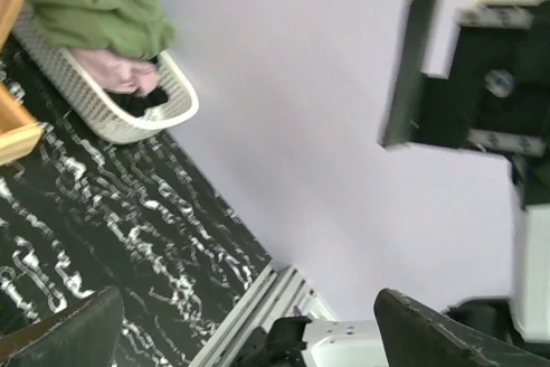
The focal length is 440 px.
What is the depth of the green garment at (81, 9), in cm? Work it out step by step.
Actual span: about 22.3 cm
Edges: (30, 2), (170, 22)
Span in the image = sqrt((170 - 30)^2 + (22 - 2)^2) = 141 px
Depth = focal length * actual span / span in the image = 440 * 22.3 / 141 = 69.6 cm
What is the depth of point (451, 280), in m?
0.839
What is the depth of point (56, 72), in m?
0.706
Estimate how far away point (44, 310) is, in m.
0.542
